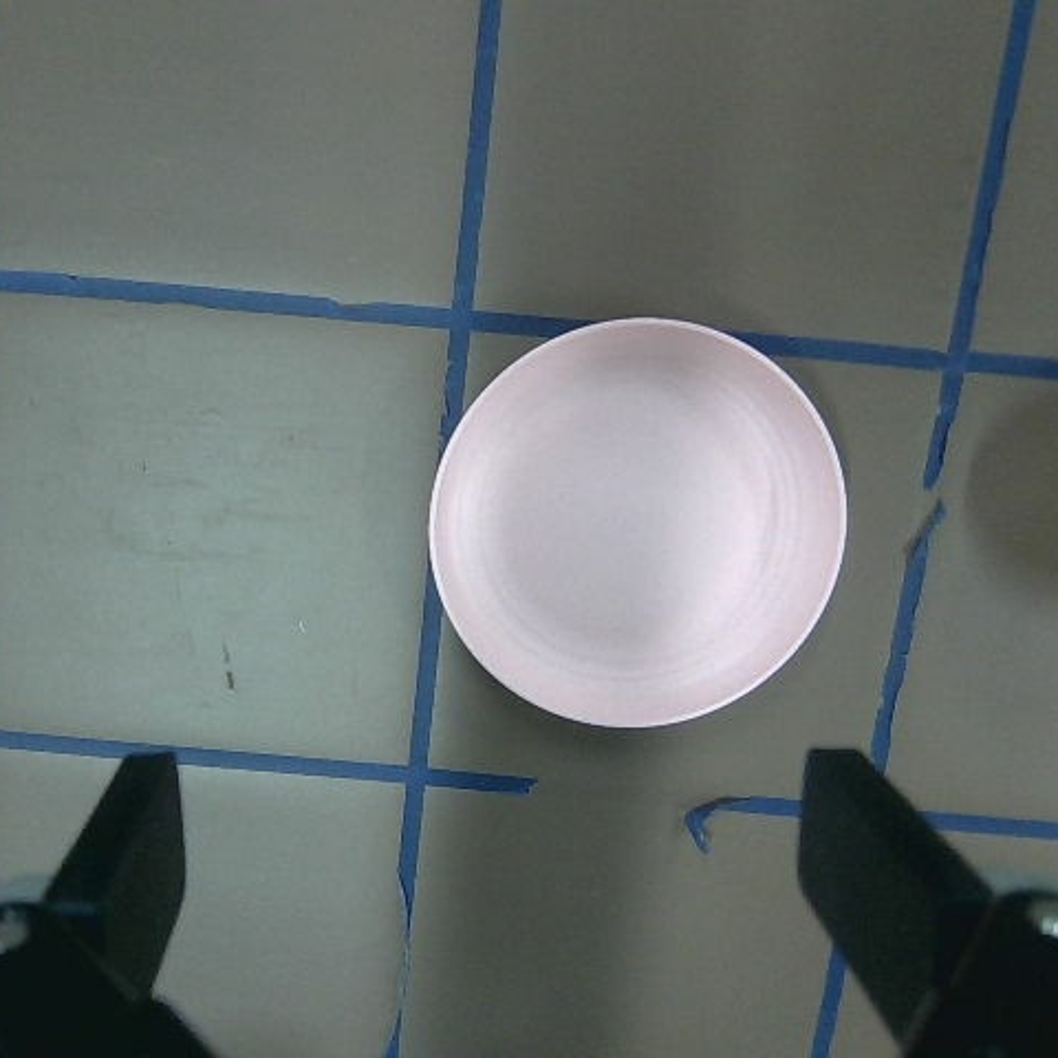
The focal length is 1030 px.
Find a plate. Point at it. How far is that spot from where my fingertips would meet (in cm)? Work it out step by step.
Where the fingertips would meet: at (489, 775), depth ~ 15.9 cm
Plate: at (640, 497), depth ~ 50.7 cm
Forward = object depth - fingertip depth = 50.7 - 15.9 = 34.8 cm
Right of the fingertips ~ 9.9 cm
Down from the fingertips ~ -5.3 cm
Distance = sqrt(forward**2 + right**2 + down**2) = sqrt(34.8**2 + 9.9**2 + (-5.3)**2) = 36.6 cm
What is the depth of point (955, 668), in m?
0.53
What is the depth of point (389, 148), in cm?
47.9
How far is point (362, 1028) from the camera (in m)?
0.58
